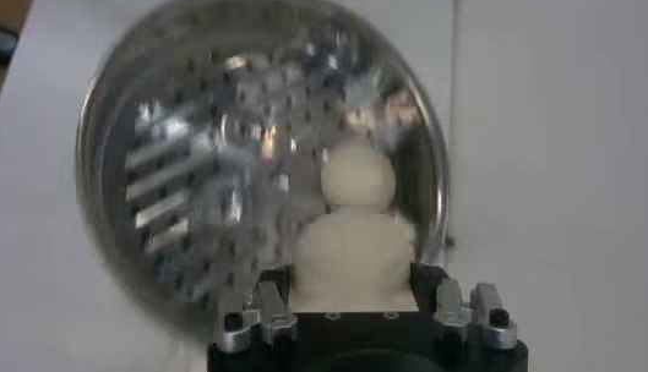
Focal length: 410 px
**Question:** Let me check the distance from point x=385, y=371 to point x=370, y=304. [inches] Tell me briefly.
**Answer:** Going straight from point x=385, y=371 to point x=370, y=304 covers 3.7 in.

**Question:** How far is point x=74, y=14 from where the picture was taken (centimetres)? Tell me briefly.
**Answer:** From the viewpoint of this photo, point x=74, y=14 is 48.0 cm away.

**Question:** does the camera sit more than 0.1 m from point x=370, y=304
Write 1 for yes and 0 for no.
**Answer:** 1

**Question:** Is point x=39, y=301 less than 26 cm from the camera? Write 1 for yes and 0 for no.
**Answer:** 0

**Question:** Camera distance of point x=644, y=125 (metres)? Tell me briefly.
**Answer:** Relative to the camera, point x=644, y=125 sits at a depth of 0.419 m.

